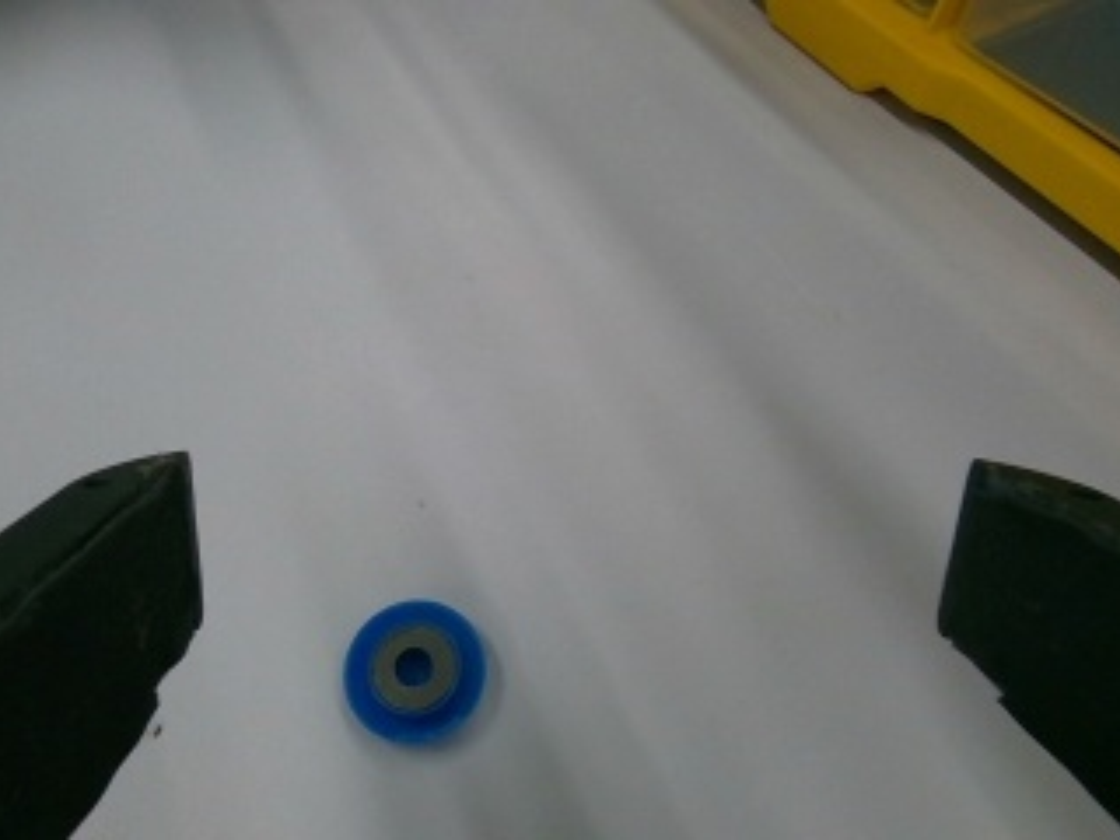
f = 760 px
* **the blue disc camera distance:** 16.4 cm
* **width (the blue disc):** 3.0 cm
